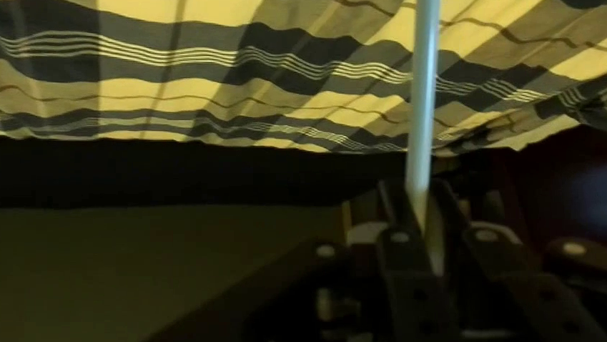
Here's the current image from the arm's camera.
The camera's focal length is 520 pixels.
Question: Point (171, 157) — depth?
[A] 39 in
[B] 74 in
Answer: A

Question: Point (429, 313) — depth?
[A] 4 in
[B] 2 in
[C] 6 in
Answer: A

Question: Point (586, 8) — depth?
[A] 11 in
[B] 21 in
Answer: B

Question: Point (21, 190) — depth?
[A] 21 in
[B] 43 in
Answer: B

Question: Point (256, 154) — depth?
[A] 100 in
[B] 40 in
[C] 25 in
[D] 63 in
Answer: B

